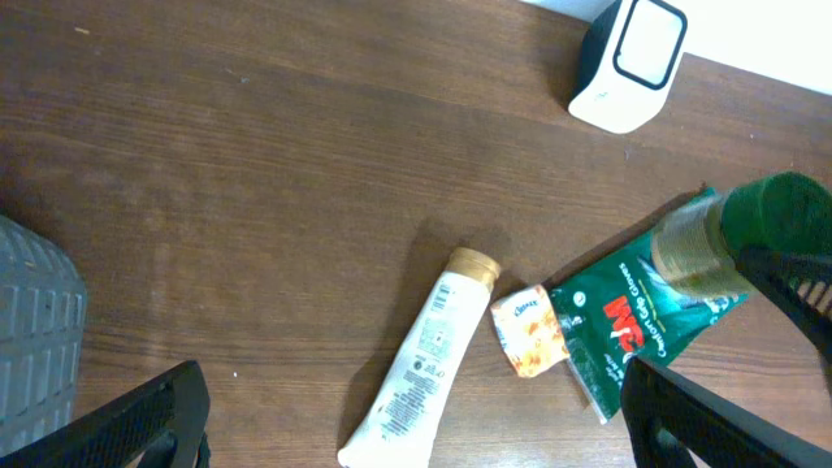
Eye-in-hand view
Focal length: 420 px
Q: Name the side of the green ribbed cap at (778, 208) where the tan cap at (472, 264) is, left or right.
A: Left.
Q: To guide a person at the camera from the tan cap at (472, 264) to the green ribbed cap at (778, 208), do I say go right or left?
A: Right.
Q: If the gripper always grabs whichever remaining object is closest to the camera, would it grab the green ribbed cap at (778, 208) later than the tan cap at (472, 264)?
A: No.
